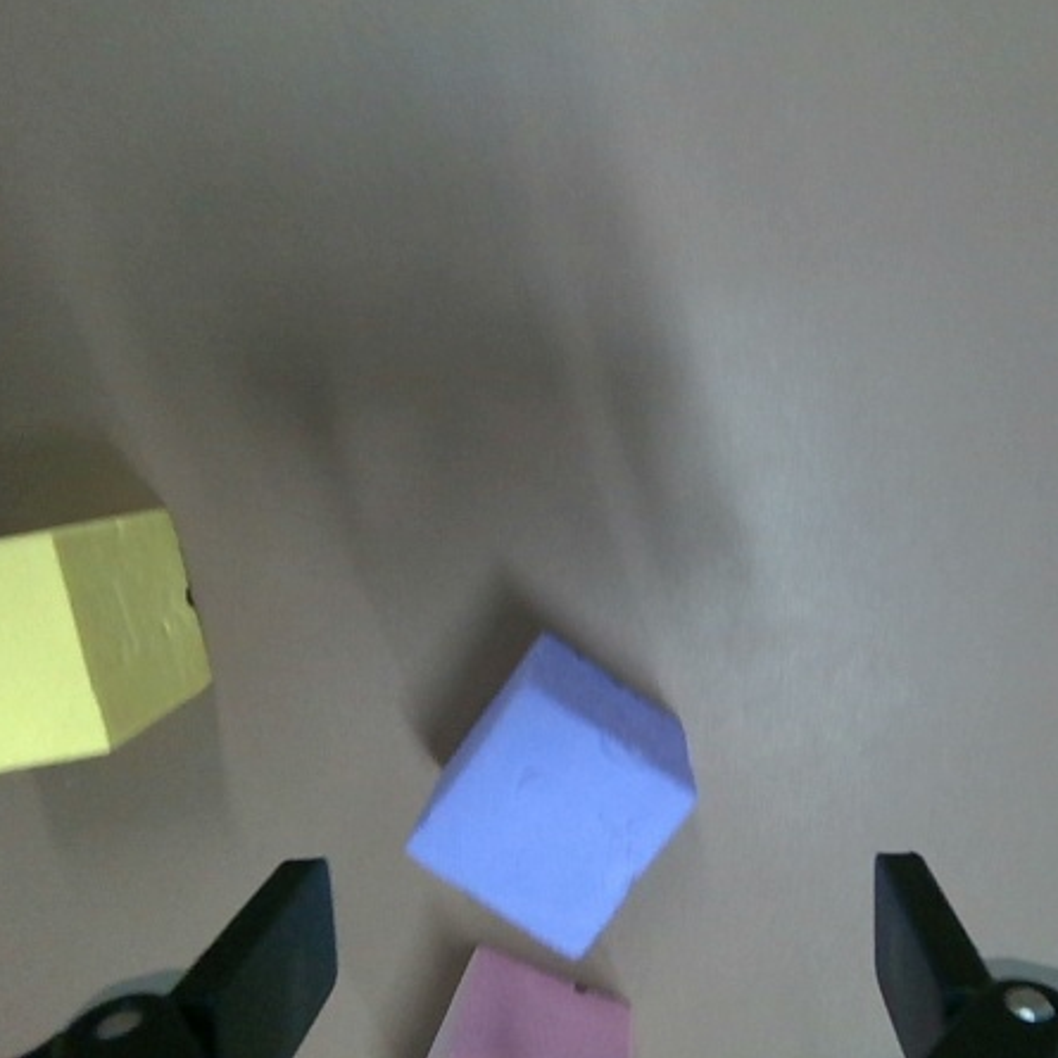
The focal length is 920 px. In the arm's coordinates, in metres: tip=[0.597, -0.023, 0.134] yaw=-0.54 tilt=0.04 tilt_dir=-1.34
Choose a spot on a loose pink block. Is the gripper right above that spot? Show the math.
Loose pink block: at (533, 1040)
Spot straight below the gripper: (618, 653)
Gap right in the image: about -0.028 m
Gap up in the image: about -0.111 m
Image right, in the arm's axes = (cos(yaw), sin(yaw)) = (cos(-0.54), sin(-0.54)) = (0.858, -0.514)
Image up, in the arm's axes = (-sin(yaw), cos(yaw)) = (0.514, 0.858)
Move = gap right * image right + gap up * image up = -0.028 * (0.858, -0.514) + (-0.111) * (0.514, 0.858) = (-0.081, -0.081) m
Goal = tip + move = (0.597, -0.023) + (-0.081, -0.081) = (0.516, -0.104) m
Distance to move = sqrt((-0.081)^2 + (-0.081)^2) = 0.115 m
Lined up (within 0.02 m)? 0.115 >= 0.02, so no
